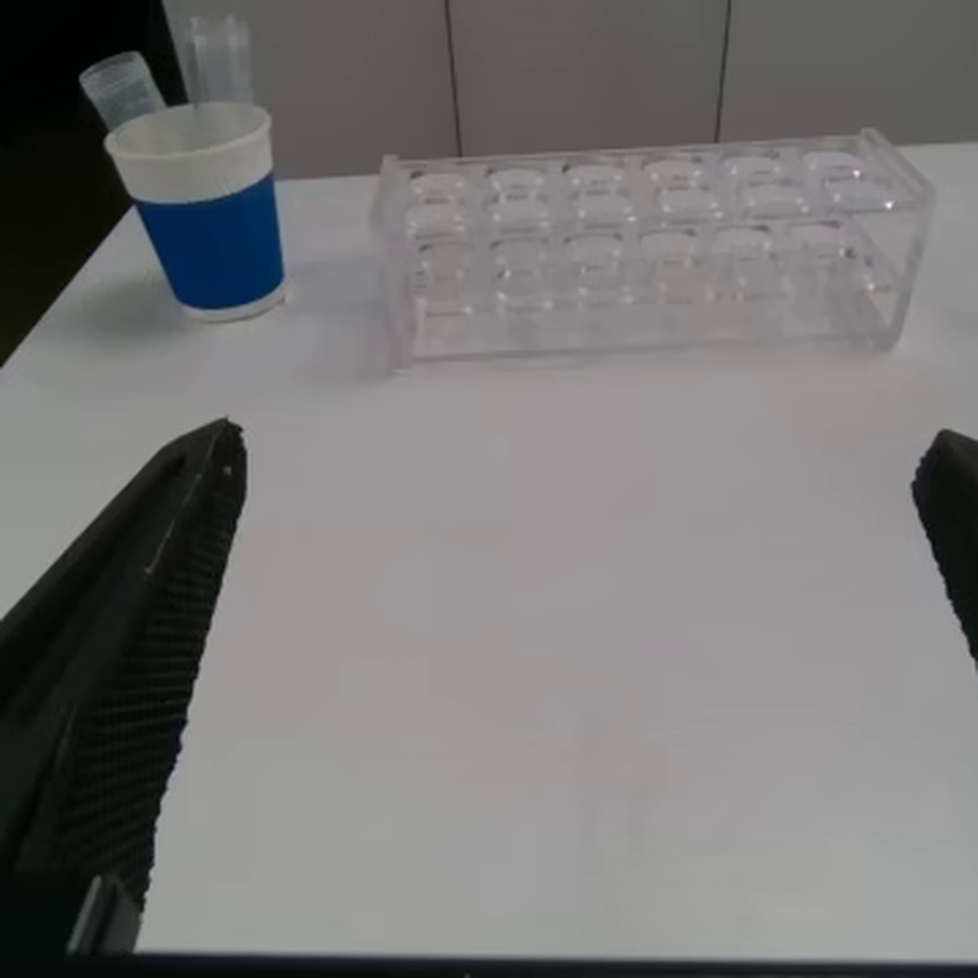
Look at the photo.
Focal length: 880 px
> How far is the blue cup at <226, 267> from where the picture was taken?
44.1 cm
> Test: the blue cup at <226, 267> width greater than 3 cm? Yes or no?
yes
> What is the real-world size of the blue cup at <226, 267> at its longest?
10.5 cm
